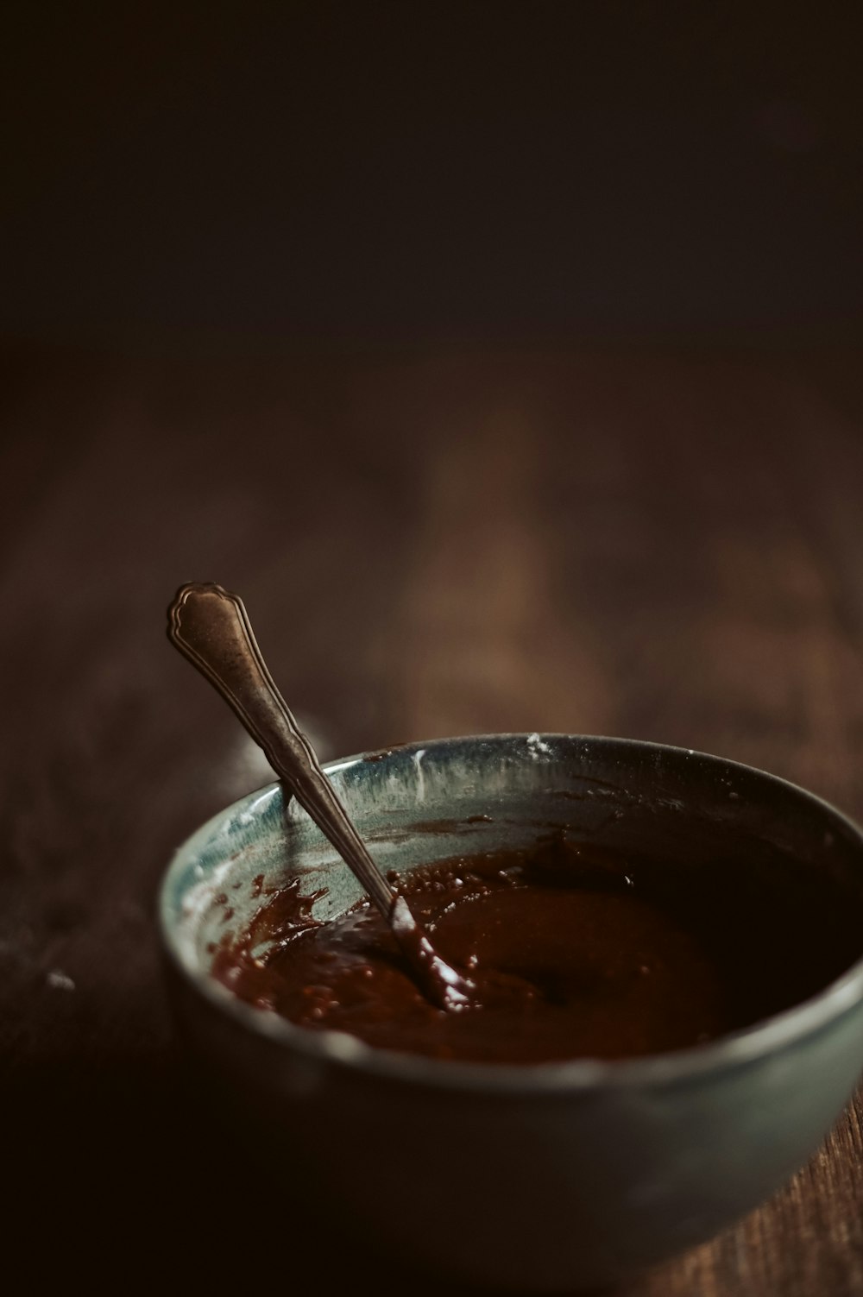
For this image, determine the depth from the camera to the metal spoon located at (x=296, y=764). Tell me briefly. I'd say 15.9 in.
